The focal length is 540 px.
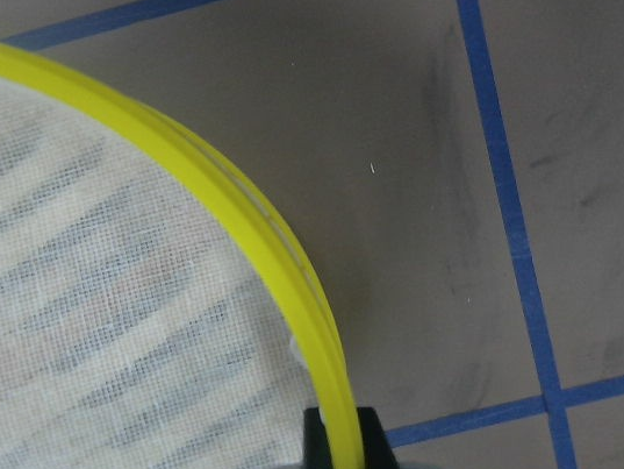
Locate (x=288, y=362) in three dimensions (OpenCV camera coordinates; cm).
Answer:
(-0.7, 3.6, 15.0)

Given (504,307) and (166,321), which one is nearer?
(166,321)

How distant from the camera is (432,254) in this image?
26.7cm

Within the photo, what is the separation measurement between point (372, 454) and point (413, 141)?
169 mm

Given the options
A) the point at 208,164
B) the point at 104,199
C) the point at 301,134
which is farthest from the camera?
the point at 301,134

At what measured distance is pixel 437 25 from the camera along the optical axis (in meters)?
0.257

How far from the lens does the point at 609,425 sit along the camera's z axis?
0.900 ft

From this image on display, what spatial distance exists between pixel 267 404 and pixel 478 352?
0.154 metres

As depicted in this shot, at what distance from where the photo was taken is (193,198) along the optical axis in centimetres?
14.2

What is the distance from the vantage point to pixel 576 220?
0.265 m

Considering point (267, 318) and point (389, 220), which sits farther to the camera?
point (389, 220)

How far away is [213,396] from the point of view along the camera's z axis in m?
0.152

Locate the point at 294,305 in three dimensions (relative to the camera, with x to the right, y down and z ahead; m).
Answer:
(-0.004, 0.015, 0.116)

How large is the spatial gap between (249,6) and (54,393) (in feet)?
0.629

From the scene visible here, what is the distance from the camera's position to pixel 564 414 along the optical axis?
0.899ft

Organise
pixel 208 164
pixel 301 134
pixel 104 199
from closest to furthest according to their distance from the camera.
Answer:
pixel 208 164 → pixel 104 199 → pixel 301 134

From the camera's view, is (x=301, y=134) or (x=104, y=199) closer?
(x=104, y=199)

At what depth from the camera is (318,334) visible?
0.384 ft

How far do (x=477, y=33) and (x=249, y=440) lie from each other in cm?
21.0

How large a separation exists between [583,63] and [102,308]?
0.240m

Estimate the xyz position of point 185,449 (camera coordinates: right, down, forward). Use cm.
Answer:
(-3.7, 6.2, 15.4)

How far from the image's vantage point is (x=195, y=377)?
0.152 m

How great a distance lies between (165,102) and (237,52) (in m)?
0.043
